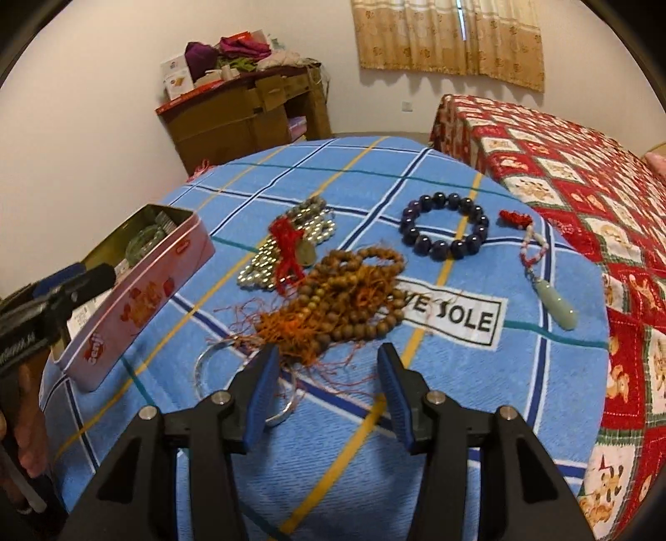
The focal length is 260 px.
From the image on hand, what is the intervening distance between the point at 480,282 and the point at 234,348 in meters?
0.17

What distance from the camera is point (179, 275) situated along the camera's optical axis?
0.686ft

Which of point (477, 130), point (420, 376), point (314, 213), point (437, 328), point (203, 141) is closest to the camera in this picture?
point (420, 376)

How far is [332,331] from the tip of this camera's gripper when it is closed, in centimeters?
1.9

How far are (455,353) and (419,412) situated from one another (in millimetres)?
70

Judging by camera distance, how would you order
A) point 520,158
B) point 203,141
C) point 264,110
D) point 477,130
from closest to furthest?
point 520,158
point 477,130
point 264,110
point 203,141

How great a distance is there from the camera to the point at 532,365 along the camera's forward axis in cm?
10.0

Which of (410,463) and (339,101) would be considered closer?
(410,463)

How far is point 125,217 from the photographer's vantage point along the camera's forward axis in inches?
37.25

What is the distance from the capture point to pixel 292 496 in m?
0.09

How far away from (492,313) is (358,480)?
0.12 m

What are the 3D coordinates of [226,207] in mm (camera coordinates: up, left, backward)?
(98, 125, -298)

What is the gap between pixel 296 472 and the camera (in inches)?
3.84

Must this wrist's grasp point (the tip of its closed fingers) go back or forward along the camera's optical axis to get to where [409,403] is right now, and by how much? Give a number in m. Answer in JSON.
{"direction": "back", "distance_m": 0.055}

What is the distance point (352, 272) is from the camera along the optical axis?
15.2cm

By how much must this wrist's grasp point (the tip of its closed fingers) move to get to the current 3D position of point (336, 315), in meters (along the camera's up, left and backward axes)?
(0.018, -0.006, -0.018)

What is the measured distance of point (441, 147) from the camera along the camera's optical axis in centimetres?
109.9

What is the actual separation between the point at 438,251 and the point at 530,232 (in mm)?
82

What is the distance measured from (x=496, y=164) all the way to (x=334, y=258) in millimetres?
370

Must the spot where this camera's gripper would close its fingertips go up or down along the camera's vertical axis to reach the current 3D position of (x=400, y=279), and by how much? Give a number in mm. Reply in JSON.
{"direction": "up", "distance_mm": 39}

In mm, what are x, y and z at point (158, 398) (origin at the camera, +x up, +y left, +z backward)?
(-79, 116, -137)

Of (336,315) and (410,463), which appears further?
(336,315)

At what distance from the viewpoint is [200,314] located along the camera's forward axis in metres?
0.18

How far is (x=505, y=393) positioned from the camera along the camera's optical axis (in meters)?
0.10

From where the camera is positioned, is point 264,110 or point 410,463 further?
point 264,110

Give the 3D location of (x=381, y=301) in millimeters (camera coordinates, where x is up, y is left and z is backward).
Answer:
(-10, -34, -152)
